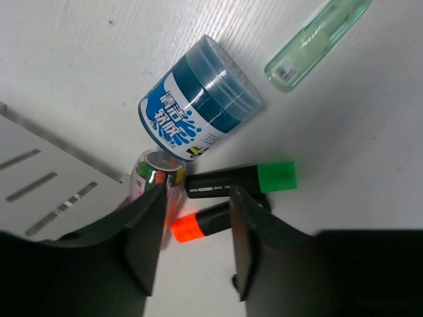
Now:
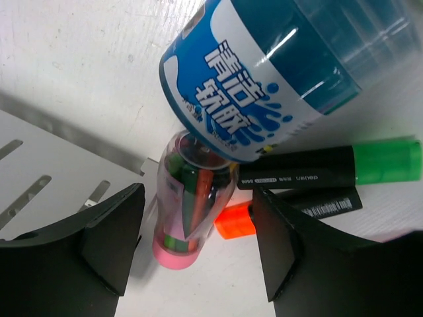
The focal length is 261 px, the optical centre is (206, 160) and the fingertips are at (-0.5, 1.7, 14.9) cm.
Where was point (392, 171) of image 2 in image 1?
[281, 182]
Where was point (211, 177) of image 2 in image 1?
[164, 175]
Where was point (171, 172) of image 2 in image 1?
[139, 172]
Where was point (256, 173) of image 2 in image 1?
[199, 183]
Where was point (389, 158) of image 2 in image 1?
[277, 172]
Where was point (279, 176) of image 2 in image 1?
[214, 186]
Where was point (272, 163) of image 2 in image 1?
[209, 176]
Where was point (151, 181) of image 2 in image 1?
[125, 187]
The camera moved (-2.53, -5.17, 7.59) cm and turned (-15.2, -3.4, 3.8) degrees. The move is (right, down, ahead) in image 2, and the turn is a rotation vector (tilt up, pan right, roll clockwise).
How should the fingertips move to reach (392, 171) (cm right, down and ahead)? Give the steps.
Same point in image 1: (281, 182)
Lens distortion: small
Without the rotation = (281, 182) rotated by (15.2, 3.4, -3.8) degrees = (298, 106)
Parallax in x = 298 - 392 = -94 px
Pixels from centre = 298 - 206 = 92 px
Depth = (focal length * move right - pixels from centre * move ahead) / parallax = (261 * (-2.53) - 92 * 7.59) / (-94) = (-660.33 - 698.28) / (-94) = -1358.61 / (-94) = 14.5 cm
Right of the camera ~ 10.5 cm
Down from the camera ~ 0.6 cm
From the fingertips = (right, down, depth) - fingertips = (10.5, 0.6, 14.5) - (-0.5, 1.7, 14.9) = (11.0, -1.1, -0.4) cm
Between the fingers? no
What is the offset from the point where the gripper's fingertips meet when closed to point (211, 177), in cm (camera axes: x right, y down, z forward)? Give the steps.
Same point in image 1: (164, 175)
Lens distortion: small
Without the rotation = (164, 175) rotated by (15.2, 3.4, -3.8) degrees = (178, 107)
Parallax in y = 107 - 177 = -70 px
Pixels from centre = 107 - 160 = -53 px
Depth = (focal length * move down - pixels from centre * move ahead) / parallax = (261 * (-5.17) - (-53) * 7.59) / (-70) = (-1349.37 - (-402.27)) / (-70) = -947.1 / (-70) = 13.5 cm
Right of the camera = (x - centre x) * depth / focal length = (211 - 206) * 13.5 / 261 = 0.3 cm
Down from the camera = (y - centre y) * depth / focal length = (177 - 160) * 13.5 / 261 = 0.9 cm
From the fingertips = (right, down, depth) - fingertips = (0.3, 0.9, 13.5) - (-0.5, 1.7, 14.9) = (0.8, -0.8, -1.4) cm
Between the fingers? maybe
